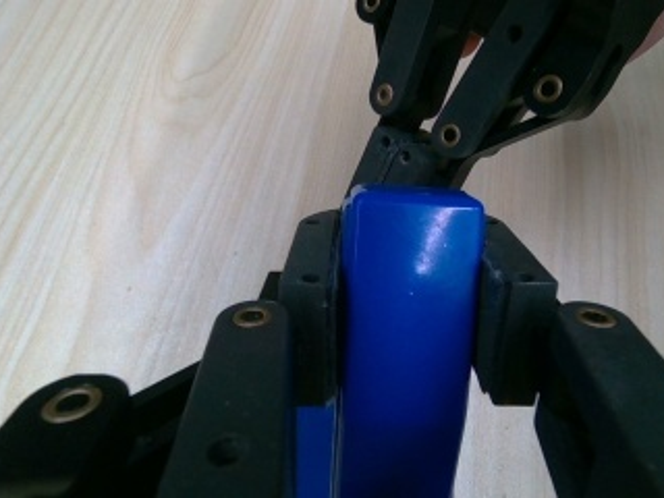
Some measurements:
Input: I want to know how far the surface at (x=660, y=131) is from the camera. [inches] Answer in JSON.
Output: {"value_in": 8.1}
Input: Guess how far the surface at (x=586, y=79) is from the lens. [inches] Answer in JSON.
Output: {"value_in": 3.1}
Input: How far away does the surface at (x=530, y=474) sit from the point where this was shot, in inches? Answer in JSON.
Output: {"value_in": 5.8}
Input: The surface at (x=179, y=314) or the surface at (x=252, y=312), which one's closer? Answer in JSON.
Output: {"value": "surface at (x=252, y=312)"}
Input: What's the range from the camera to the surface at (x=198, y=171), in inches? Answer in JSON.
Output: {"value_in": 7.8}
Input: the depth at the surface at (x=658, y=84), in inches? Answer in JSON.
Output: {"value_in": 8.6}
Input: Distance from the surface at (x=198, y=171) to the surface at (x=658, y=84), in inches? Answer in JSON.
Output: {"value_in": 9.1}
